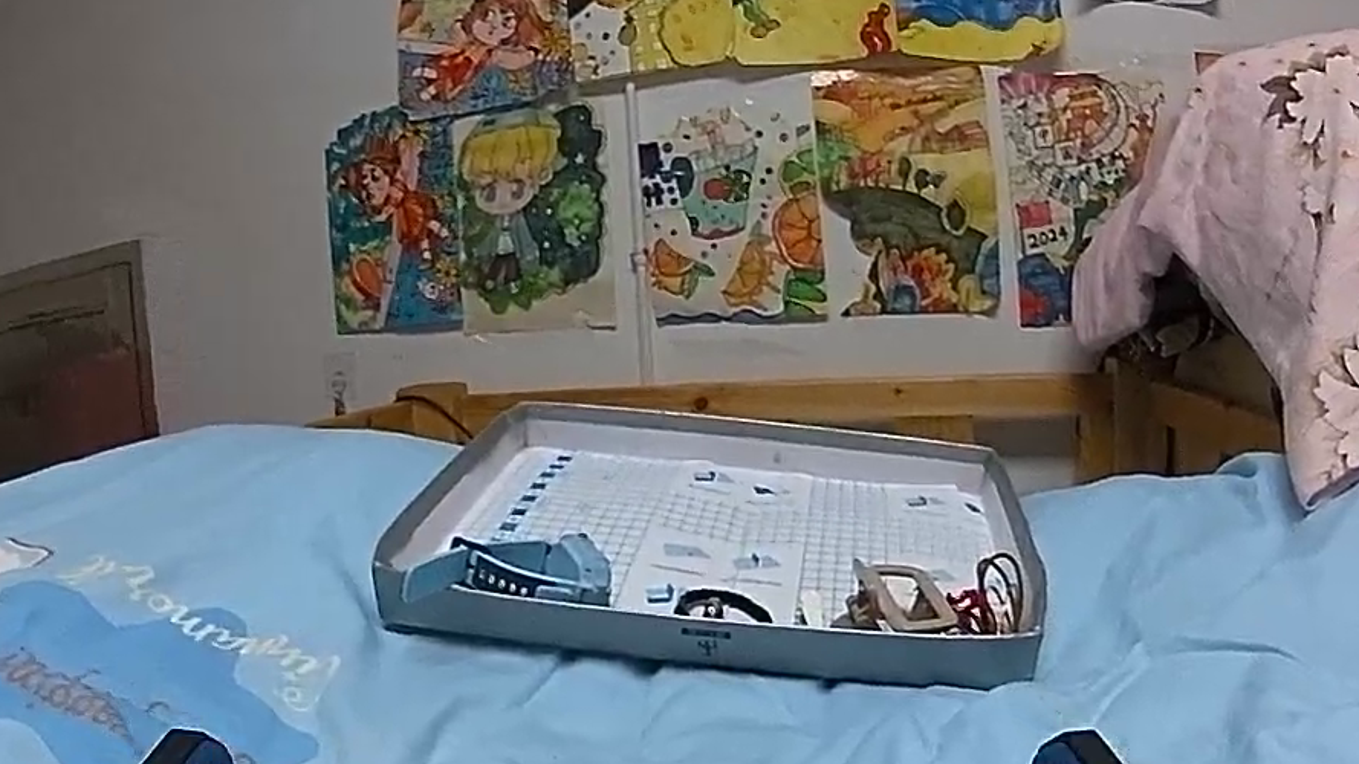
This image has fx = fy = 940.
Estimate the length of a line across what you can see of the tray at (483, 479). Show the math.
Actual size: about 37.5 cm
Edge pixels: (403, 510), (1045, 576)
Size in pixels = sqrt((1045 - 403)^2 + (576 - 510)^2) = 645 px
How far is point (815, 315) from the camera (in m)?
1.346
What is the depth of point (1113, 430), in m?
1.187
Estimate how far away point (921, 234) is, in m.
1.280
